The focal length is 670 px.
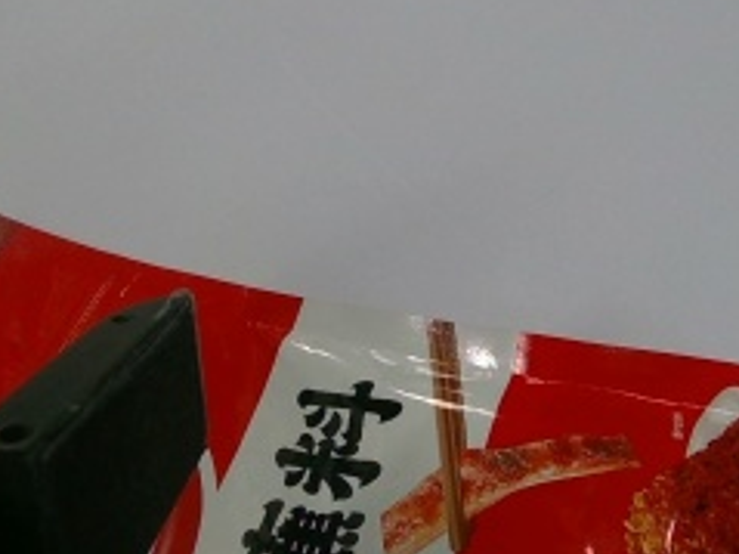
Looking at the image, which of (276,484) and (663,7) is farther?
(663,7)

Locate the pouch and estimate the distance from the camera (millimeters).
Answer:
[459, 518], 130 millimeters

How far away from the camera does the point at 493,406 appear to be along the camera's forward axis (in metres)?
0.14

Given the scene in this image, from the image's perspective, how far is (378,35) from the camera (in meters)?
0.25

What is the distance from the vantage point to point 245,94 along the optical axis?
246 mm

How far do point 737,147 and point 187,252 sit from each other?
167 millimetres

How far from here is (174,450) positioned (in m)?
0.09

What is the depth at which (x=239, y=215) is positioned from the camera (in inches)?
8.25

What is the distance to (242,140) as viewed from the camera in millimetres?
230

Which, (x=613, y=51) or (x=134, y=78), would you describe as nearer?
(x=613, y=51)

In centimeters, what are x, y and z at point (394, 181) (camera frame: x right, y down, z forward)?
(0.8, -3.0, 20.8)

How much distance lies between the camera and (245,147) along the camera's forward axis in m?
0.23

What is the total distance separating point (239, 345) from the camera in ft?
0.57

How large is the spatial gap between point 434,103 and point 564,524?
14.8 centimetres

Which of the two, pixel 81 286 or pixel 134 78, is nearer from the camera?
pixel 81 286

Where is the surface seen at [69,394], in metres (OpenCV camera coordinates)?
(-0.031, 0.012, 0.072)

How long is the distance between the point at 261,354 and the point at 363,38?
139 mm
